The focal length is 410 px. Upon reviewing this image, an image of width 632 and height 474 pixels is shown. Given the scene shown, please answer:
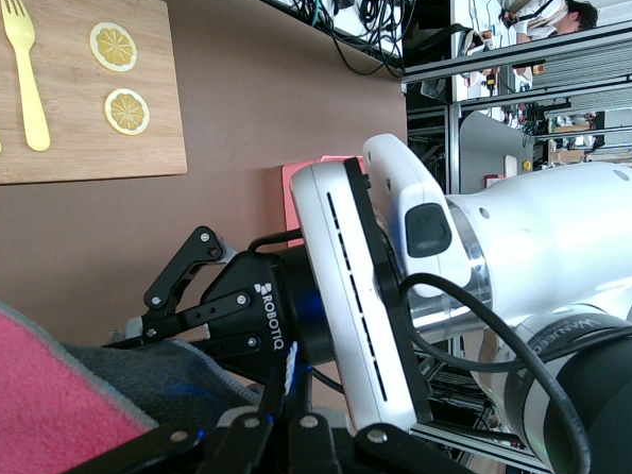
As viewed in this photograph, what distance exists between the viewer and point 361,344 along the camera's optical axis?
199 millimetres

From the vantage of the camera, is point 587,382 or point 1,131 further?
point 1,131

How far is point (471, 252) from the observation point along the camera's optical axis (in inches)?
8.50

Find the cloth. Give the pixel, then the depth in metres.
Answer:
(36, 411), 0.143 metres

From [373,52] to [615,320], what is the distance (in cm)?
102.6

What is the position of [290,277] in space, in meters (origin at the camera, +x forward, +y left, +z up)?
(0.241, 0.015, -0.024)

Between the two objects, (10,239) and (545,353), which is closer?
(545,353)

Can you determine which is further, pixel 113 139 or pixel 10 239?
pixel 113 139

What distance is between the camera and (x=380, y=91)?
1.18m

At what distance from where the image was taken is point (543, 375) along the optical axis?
0.546ft

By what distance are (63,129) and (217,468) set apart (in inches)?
19.75

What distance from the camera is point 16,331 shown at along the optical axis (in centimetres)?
17.5

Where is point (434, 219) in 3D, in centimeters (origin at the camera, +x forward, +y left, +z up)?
(20.0, -5.8, 0.9)

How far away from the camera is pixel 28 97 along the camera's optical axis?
0.44m

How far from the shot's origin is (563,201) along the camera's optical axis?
22.7cm

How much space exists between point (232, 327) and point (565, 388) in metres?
0.19

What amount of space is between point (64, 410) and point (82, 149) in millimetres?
433

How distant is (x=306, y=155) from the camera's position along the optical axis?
889 mm
